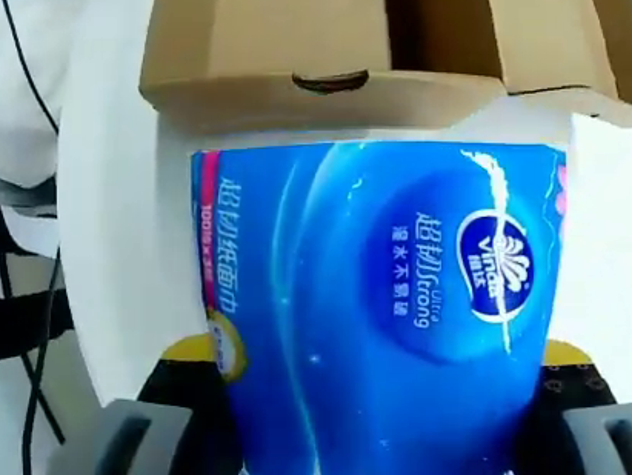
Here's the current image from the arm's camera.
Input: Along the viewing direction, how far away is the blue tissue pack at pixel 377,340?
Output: Roughly 0.063 metres.
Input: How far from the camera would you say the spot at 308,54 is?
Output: Depth: 0.190 metres.
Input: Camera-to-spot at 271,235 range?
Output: About 0.067 metres from the camera.
